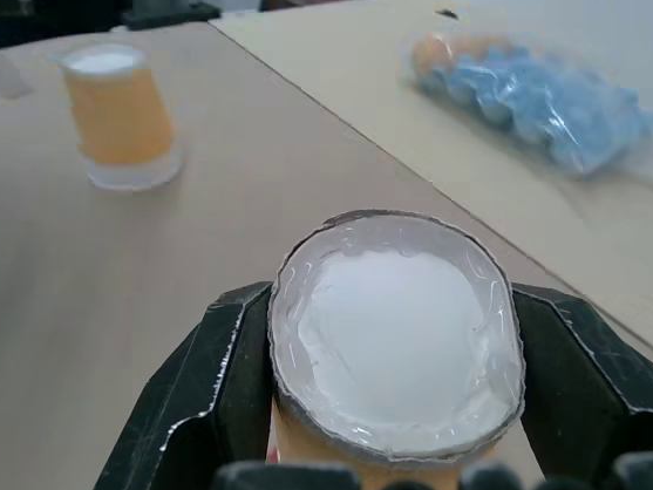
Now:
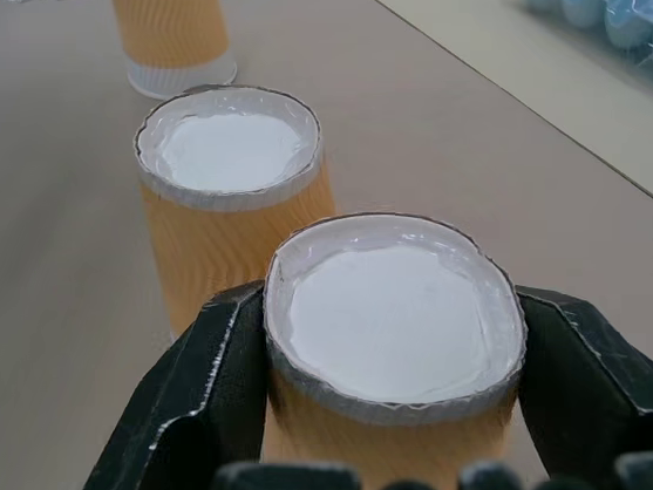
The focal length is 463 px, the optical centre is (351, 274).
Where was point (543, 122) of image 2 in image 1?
[434, 188]
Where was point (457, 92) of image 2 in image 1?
[366, 166]
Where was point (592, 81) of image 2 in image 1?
[472, 150]
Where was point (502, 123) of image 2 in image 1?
[401, 192]
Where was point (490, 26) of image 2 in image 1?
[391, 104]
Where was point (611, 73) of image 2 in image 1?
[487, 142]
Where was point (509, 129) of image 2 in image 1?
[407, 196]
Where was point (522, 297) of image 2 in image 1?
on the gripper
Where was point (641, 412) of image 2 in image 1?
on the gripper
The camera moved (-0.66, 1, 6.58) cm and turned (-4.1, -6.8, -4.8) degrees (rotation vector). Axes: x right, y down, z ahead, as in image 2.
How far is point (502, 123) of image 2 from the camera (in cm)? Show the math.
In image 1: (401, 192)
Lens distortion: small
Corrected for the turn = (401, 192) rotated by (4.1, 6.8, 4.8) degrees = (467, 162)
Parallax in y = 162 - 123 = 39 px
Pixels from centre = 162 - 274 = -112 px
Depth = (focal length * move down - pixels from centre * move ahead) / parallax = (463 * 1 - (-112) * 6.58) / 39 = (463 - (-736.96)) / 39 = 1199.96 / 39 = 30.8 cm
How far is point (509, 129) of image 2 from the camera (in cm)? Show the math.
In image 1: (407, 196)
Lens distortion: small
Corrected for the turn = (407, 196) rotated by (4.1, 6.8, 4.8) degrees = (473, 167)
Parallax in y = 167 - 129 = 38 px
Pixels from centre = 167 - 274 = -107 px
Depth = (focal length * move down - pixels from centre * move ahead) / parallax = (463 * 1 - (-107) * 6.58) / 38 = (463 - (-704.06)) / 38 = 1167.06 / 38 = 30.7 cm
